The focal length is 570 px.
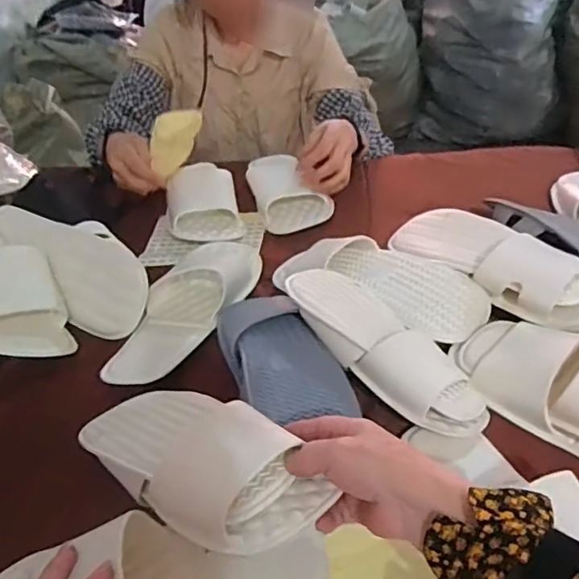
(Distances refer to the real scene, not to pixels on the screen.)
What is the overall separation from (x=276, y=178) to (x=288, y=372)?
1.474ft

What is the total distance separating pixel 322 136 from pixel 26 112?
3.711 feet

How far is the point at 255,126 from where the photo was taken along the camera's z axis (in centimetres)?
120.5

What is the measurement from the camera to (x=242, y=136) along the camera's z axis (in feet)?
3.974

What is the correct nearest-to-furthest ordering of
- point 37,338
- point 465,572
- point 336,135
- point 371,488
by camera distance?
point 465,572 < point 371,488 < point 37,338 < point 336,135

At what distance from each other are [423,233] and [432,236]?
13 millimetres

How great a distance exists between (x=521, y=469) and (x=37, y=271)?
1.870 feet

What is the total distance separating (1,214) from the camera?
2.507 ft

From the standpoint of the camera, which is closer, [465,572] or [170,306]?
[465,572]

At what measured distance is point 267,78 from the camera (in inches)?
46.77

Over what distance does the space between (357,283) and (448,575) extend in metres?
0.378

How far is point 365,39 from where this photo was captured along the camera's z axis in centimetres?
270.2

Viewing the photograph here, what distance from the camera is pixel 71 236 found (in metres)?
0.698

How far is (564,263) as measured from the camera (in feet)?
1.998

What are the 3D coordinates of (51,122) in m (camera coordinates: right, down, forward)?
(-0.579, -0.397, 1.491)

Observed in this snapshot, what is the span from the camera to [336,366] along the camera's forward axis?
22.10 inches

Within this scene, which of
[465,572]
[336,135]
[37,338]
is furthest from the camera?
[336,135]

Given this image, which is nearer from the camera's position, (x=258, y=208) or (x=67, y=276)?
(x=67, y=276)

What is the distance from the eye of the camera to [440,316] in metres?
0.621

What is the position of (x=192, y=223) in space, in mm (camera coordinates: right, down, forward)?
(-143, -93, 873)

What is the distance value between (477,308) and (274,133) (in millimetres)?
703

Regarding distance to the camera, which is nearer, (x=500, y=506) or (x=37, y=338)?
(x=500, y=506)

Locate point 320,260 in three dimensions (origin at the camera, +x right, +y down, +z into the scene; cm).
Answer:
(3.6, -3.1, 67.7)
